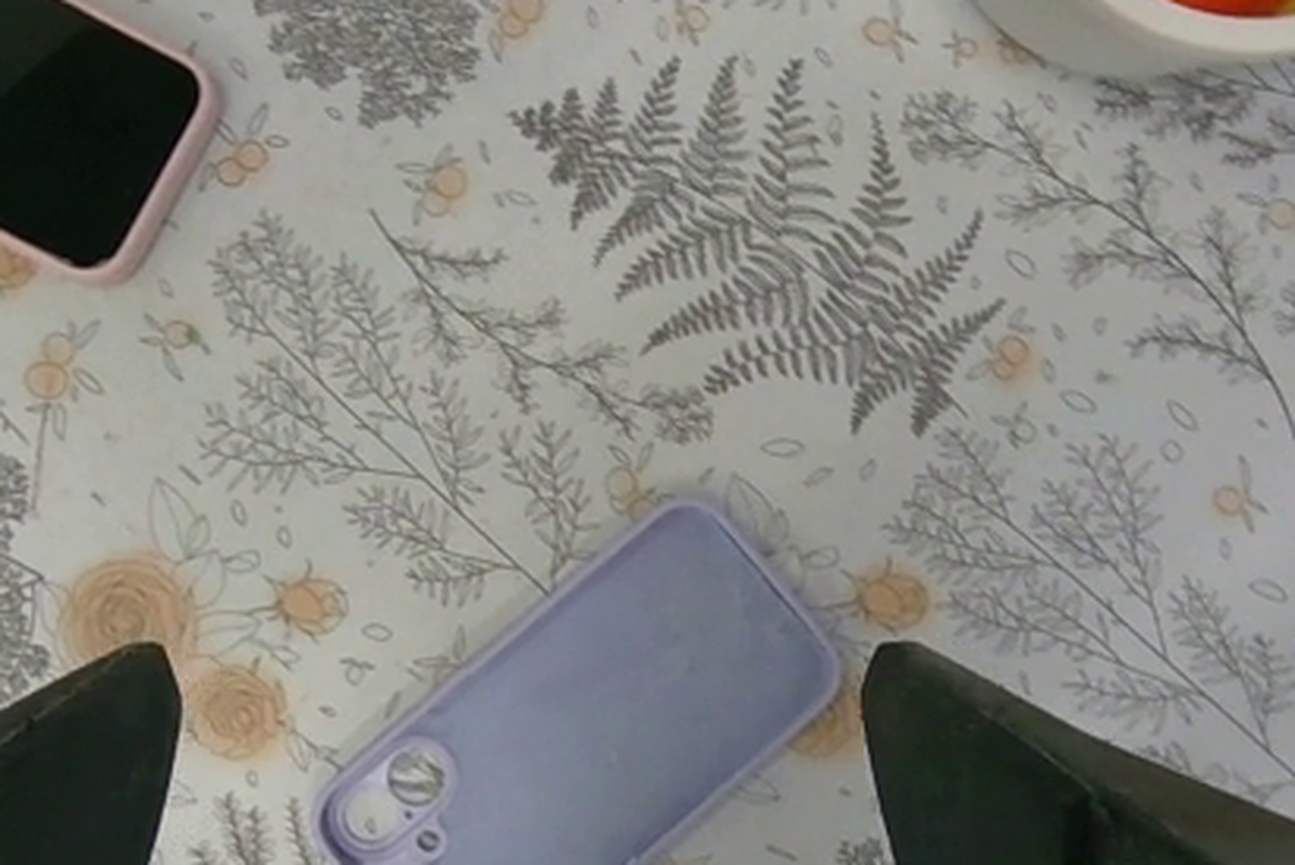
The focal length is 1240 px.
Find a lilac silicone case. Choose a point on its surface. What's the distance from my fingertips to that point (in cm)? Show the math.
Where the fingertips would meet: at (510, 680), depth ≈ 14.9 cm
Lilac silicone case: at (649, 687), depth ≈ 36.2 cm
Ahead = object depth - fingertip depth = 36.2 - 14.9 = 21.3 cm
Right of the fingertips ≈ 3.8 cm
Down from the fingertips ≈ 3.0 cm
Distance = √(ahead² + right² + down²) = √(21.3² + 3.8² + 3.0²) = 21.8 cm
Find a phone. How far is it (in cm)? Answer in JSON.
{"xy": [48, 127], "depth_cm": 36.2}
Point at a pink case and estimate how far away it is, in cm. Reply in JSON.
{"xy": [193, 143], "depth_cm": 36.5}
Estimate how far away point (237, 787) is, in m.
0.364
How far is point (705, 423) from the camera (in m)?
0.369
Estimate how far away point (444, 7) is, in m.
0.376
